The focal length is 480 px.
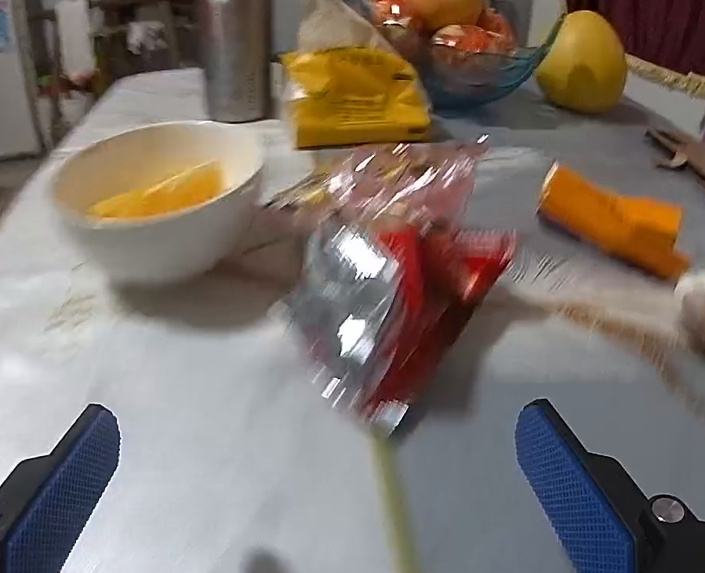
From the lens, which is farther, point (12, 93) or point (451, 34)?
point (12, 93)

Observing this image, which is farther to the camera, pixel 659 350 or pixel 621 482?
pixel 659 350

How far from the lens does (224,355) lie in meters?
0.21

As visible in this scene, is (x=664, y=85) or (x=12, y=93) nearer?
(x=664, y=85)

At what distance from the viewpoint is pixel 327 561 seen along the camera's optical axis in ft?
0.46

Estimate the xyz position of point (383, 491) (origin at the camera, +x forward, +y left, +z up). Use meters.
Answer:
(0.162, -0.012, -0.074)

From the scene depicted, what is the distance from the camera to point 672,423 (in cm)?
18.4

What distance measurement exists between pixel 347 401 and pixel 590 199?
0.19 meters

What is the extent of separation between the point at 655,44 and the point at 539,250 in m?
0.79

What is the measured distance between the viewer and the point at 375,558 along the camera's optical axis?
0.14m

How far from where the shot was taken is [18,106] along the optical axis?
1.79m

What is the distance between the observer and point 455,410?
0.19 m

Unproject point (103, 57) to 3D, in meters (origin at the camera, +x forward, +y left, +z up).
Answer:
(1.705, 1.059, 0.986)

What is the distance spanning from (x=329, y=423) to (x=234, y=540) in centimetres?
6.0

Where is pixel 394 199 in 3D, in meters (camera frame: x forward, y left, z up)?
(0.194, -0.017, 0.035)

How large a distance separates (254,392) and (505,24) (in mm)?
476

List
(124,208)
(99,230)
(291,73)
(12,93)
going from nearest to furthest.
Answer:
(99,230), (124,208), (291,73), (12,93)

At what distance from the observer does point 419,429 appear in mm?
184

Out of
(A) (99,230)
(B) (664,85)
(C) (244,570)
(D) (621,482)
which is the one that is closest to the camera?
(D) (621,482)

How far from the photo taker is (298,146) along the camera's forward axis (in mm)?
377

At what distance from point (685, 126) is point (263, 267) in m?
0.85

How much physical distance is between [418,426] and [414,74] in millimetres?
312

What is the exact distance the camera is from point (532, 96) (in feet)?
1.85
